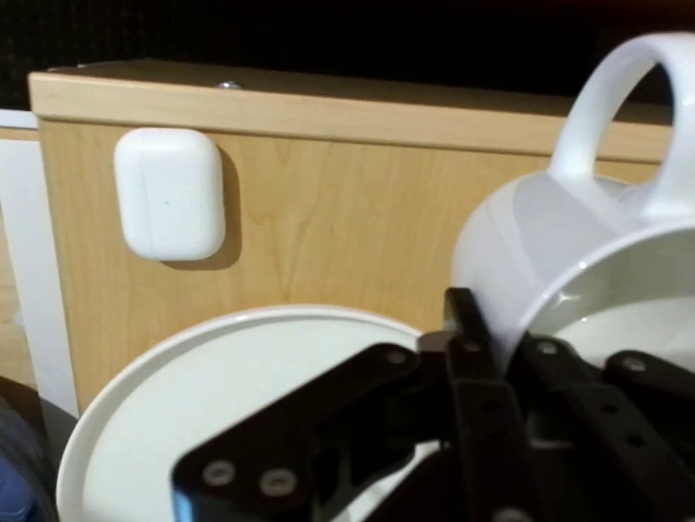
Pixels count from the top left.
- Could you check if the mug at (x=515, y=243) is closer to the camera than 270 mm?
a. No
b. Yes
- b
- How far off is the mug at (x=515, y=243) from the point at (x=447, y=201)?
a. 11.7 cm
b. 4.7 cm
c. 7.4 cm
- a
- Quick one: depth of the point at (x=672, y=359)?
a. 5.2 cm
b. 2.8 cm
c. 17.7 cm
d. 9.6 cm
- c
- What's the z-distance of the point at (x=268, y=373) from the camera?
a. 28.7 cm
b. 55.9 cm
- a
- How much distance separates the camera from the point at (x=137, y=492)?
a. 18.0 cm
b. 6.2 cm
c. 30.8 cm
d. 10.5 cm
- c
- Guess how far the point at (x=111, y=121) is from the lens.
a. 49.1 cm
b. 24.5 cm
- b
